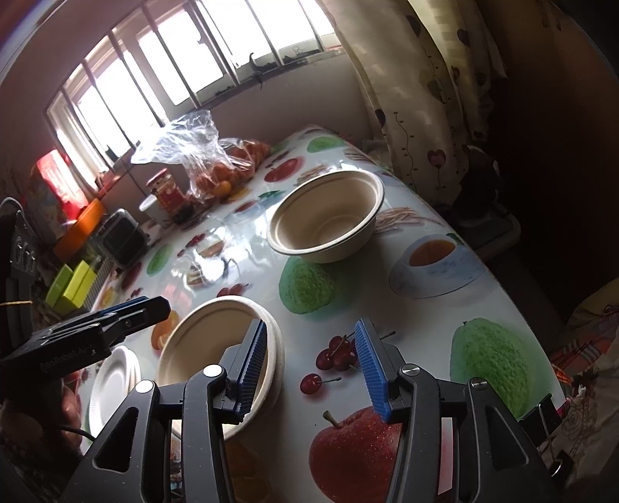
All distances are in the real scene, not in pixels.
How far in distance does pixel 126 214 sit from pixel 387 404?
0.657 metres

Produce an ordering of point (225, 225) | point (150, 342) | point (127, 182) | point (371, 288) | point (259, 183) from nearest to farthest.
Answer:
1. point (371, 288)
2. point (150, 342)
3. point (225, 225)
4. point (259, 183)
5. point (127, 182)

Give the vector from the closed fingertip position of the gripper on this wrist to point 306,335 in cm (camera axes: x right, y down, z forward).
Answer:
(-0.3, 2.9, 8.0)

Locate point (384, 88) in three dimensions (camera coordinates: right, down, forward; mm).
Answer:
(158, -364, 380)

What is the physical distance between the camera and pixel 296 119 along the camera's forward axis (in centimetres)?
63.0

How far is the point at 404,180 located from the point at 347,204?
0.289 meters

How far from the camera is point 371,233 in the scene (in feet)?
0.755

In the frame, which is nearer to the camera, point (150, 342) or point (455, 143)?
point (150, 342)

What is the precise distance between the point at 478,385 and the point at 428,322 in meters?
0.111

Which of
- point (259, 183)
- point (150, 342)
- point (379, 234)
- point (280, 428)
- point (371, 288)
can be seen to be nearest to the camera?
point (280, 428)

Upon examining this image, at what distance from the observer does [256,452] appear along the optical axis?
0.484 ft

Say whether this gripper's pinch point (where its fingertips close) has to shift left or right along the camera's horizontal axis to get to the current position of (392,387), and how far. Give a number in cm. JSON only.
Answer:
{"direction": "right", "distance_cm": 2.8}

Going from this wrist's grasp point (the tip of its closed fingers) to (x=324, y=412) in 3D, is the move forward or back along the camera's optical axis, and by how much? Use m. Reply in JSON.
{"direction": "forward", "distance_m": 0.027}

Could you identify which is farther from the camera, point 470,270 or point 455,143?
point 455,143

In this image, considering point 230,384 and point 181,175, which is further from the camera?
point 181,175

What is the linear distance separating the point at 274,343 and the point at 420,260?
5.80 inches

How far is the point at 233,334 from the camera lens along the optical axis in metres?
0.211

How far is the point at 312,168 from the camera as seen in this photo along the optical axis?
0.414m

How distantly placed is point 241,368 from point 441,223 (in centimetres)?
23.8

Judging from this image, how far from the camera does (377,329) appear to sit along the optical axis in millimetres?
184

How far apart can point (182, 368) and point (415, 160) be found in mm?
544

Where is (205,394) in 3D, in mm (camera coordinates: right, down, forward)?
(-33, 42, 63)

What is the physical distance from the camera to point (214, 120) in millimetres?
588

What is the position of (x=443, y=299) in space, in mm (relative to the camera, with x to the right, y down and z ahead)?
(110, 30, 172)

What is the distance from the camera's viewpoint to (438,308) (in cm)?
16.9

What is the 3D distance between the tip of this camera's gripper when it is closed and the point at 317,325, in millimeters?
85

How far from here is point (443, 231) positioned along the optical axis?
217 millimetres
